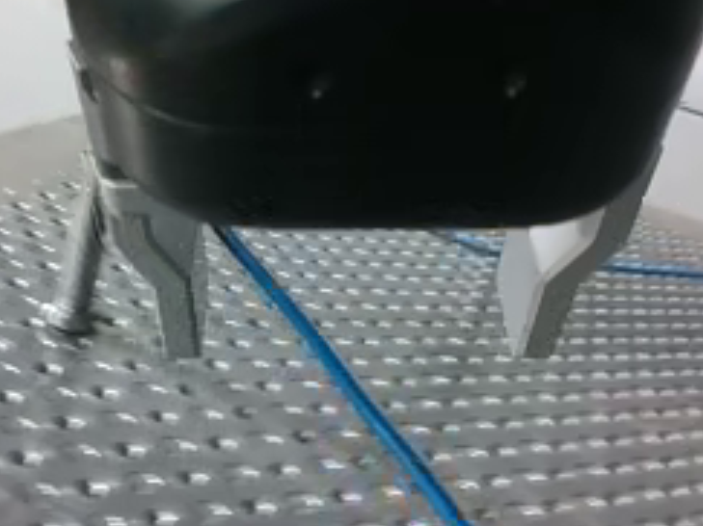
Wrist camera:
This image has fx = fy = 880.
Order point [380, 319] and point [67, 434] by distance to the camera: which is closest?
Point [67, 434].
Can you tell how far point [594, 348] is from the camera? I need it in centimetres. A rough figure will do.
41 cm, roughly.
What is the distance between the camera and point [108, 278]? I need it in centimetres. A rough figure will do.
It's about 33 cm away.
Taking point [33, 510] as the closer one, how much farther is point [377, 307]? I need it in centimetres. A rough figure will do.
Roughly 17 cm farther from the camera.
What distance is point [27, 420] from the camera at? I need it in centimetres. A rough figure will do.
24 cm.
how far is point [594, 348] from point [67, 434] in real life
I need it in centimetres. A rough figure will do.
approx 25 cm
